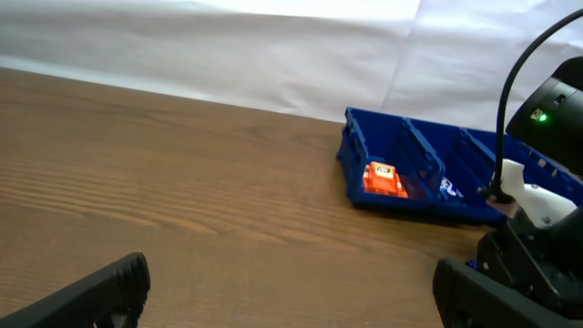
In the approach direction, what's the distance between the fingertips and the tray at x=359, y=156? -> Estimated 28.0 centimeters.
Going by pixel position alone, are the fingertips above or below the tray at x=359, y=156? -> The fingertips appear below the tray at x=359, y=156 in the camera image.
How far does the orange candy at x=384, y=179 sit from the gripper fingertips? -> The fingertips are 33.5 centimeters from the orange candy at x=384, y=179.
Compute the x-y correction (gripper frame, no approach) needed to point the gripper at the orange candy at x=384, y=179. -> Aligning the claw with the orange candy at x=384, y=179 in the gripper frame takes 11.7 centimeters right and 12.3 centimeters down.
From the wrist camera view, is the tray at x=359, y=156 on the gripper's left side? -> nope
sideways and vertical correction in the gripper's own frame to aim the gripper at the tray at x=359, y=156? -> The sideways and vertical offset from the gripper's axis to the tray at x=359, y=156 is 7.7 centimeters right and 8.6 centimeters down.
